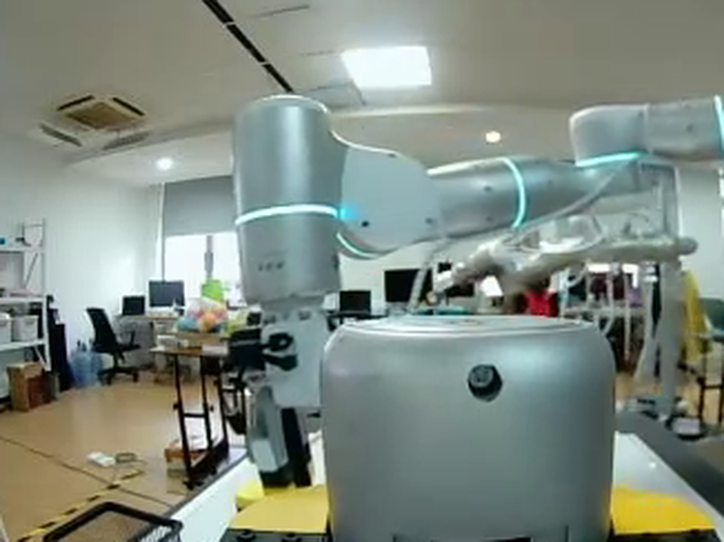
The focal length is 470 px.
4.5 feet — is the surface at <640, 49> closer than that to the camera?

Nope

Quick one: depth of the surface at <722, 312> in feet? Round it.

6 feet

How far is the surface at <722, 312> to the probe at <469, 516> in feet? Round it.

8 feet

distance from camera to the surface at <218, 285> in feet? Round it.

8 feet

Estimate the true distance between the surface at <607, 52> and the surface at <218, 285>. Answer in feet. Round it.

10 feet

Let me know the depth of the surface at <149, 516>. Answer in feet. Round it.

1 foot

Give me the depth of the surface at <229, 327>. Answer in feet. Round it.

8 feet

Compute the depth of the surface at <607, 52> in camera coordinates. Answer in feet. Round it.

9 feet

